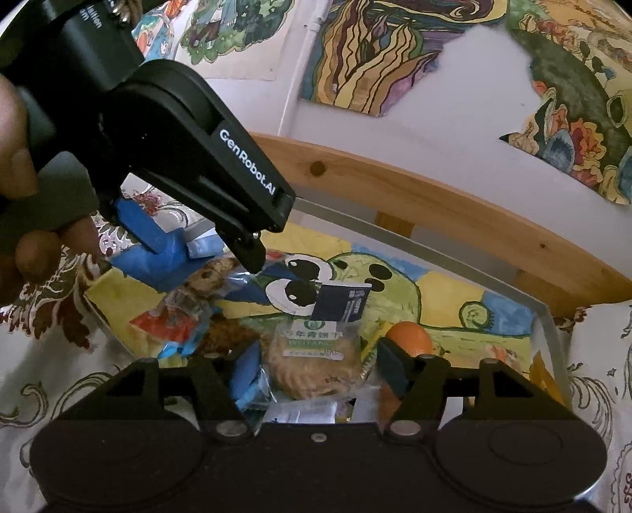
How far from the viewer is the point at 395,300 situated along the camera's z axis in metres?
0.265

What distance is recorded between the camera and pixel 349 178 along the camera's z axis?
33.7 cm

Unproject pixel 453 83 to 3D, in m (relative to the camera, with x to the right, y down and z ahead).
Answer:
(0.182, -0.234, 0.314)

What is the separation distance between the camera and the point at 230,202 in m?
0.109

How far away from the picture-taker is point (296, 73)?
1.266 ft

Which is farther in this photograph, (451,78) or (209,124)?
(451,78)

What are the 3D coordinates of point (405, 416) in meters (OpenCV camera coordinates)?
(0.021, 0.036, 0.058)

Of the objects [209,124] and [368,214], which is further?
[368,214]

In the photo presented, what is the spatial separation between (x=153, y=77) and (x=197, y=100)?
17 millimetres

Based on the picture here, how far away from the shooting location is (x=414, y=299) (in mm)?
269

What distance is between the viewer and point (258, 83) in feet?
1.354

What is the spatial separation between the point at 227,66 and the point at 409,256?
436 millimetres

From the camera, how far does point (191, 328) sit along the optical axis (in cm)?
17.2

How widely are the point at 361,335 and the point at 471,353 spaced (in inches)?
3.95

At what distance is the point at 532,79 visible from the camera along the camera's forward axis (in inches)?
10.38

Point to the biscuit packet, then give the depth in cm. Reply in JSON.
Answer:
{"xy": [316, 361], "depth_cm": 15.1}

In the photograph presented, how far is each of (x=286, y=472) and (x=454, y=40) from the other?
1.519ft

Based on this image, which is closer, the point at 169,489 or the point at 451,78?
the point at 169,489

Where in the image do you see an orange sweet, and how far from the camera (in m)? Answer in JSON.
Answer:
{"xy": [408, 335], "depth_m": 0.168}
